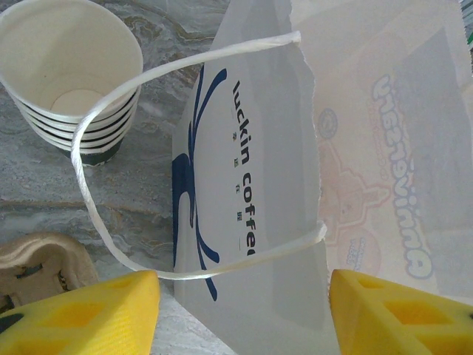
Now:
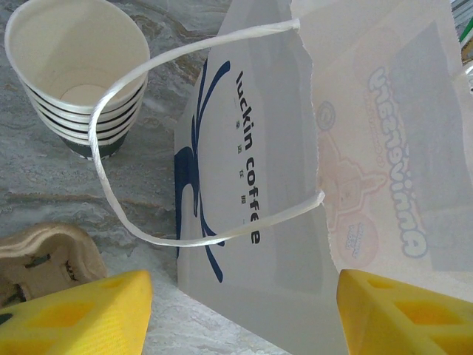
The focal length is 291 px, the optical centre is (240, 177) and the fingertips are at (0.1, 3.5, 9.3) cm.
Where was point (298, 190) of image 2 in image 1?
[297, 214]
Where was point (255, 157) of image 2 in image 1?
[252, 173]
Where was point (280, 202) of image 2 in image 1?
[278, 224]
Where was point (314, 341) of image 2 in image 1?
out of view
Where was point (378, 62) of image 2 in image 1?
[383, 69]
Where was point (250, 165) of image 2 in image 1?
[246, 181]
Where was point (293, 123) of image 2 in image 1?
[292, 141]
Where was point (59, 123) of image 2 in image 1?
[50, 132]
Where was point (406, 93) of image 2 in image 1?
[411, 103]
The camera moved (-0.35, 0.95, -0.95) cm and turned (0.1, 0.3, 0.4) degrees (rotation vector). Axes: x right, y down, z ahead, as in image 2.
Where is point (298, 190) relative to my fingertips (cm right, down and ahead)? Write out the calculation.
Match in image 1: (297, 214)
Lens distortion: small
Corrected for the turn = (297, 214) rotated by (-0.1, -0.3, -0.4) degrees = (296, 214)
Disparity in y = 214 − 190 = 24 px
Pixels from centre = 214 − 177 = 37 px
Depth = (focal length × move down − pixels from centre × move ahead) ÷ disparity = (291 × 0.95 − 37 × (-0.95)) ÷ 24 = (276.45 − (-35.15)) ÷ 24 = 311.6 ÷ 24 = 13.0 cm
Right of the camera = (x − centre x) × depth ÷ focal length = (298 − 240) × 13.0 ÷ 291 = 2.6 cm
Down from the camera = (y − centre y) × depth ÷ focal length = (190 − 177) × 13.0 ÷ 291 = 0.6 cm
From the fingertips = (right, down, depth) − fingertips = (2.6, 0.6, 13.0) − (0.1, 3.5, 9.3) = (2.5, -2.9, 3.7) cm
Between the fingers? no
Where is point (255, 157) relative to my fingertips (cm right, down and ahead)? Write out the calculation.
Match in image 1: (252, 173)
Lens distortion: small
Corrected for the turn = (252, 173) rotated by (-0.1, -0.3, -0.4) degrees = (250, 173)
Disparity in y = 173 − 157 = 16 px
Pixels from centre = 173 − 177 = -4 px
Depth = (focal length × move down − pixels from centre × move ahead) ÷ disparity = (291 × 0.95 − (-4) × (-0.95)) ÷ 16 = (276.45 − 3.8) ÷ 16 = 272.65 ÷ 16 = 17.0 cm
Right of the camera = (x − centre x) × depth ÷ focal length = (255 − 240) × 17.0 ÷ 291 = 0.9 cm
Down from the camera = (y − centre y) × depth ÷ focal length = (157 − 177) × 17.0 ÷ 291 = -1.2 cm
From the fingertips = (right, down, depth) − fingertips = (0.9, -1.2, 17.0) − (0.1, 3.5, 9.3) = (0.8, -4.7, 7.7) cm
Between the fingers? no
